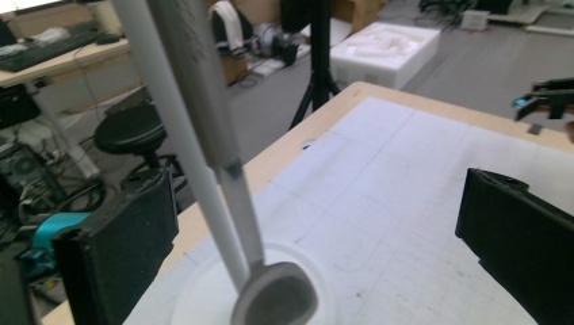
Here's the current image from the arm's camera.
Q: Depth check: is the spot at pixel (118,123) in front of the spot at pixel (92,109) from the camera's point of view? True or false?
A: True.
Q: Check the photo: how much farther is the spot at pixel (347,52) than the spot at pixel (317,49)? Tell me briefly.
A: The spot at pixel (347,52) is farther by 0.66m.
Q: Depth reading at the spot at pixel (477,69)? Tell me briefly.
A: It's about 2.24m away.
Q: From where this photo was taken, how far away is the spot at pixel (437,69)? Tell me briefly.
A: 2.29m from the camera.
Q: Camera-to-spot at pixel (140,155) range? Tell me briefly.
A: It's about 1.19m away.
